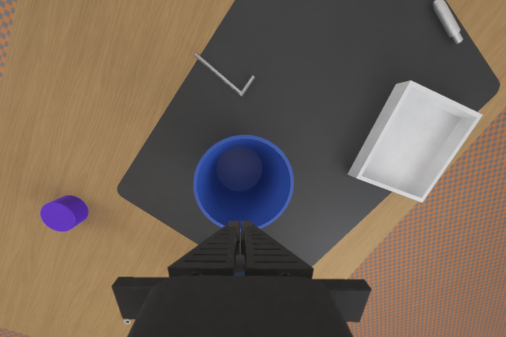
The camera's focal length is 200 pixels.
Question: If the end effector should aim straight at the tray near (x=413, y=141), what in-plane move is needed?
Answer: Jog 21.3 centimeters right and 3.6 centimeters up.

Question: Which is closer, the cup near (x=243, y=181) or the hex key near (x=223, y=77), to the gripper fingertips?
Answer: The cup is the nearer one.

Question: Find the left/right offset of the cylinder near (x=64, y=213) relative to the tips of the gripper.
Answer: About 20.7 centimeters left, I think.

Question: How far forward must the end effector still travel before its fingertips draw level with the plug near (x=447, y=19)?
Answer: Something like 14.8 centimeters.

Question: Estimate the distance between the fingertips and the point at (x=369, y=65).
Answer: About 23.6 centimeters straight-line.

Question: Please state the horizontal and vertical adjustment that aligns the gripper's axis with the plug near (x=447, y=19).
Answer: I'd say 20.9 centimeters right and 15.6 centimeters up.

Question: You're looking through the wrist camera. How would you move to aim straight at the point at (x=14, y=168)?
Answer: Needs 27.2 centimeters left and 0.7 centimeters up to point at the point at (x=14, y=168).

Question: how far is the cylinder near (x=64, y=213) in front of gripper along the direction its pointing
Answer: Roughly 9.0 centimeters.

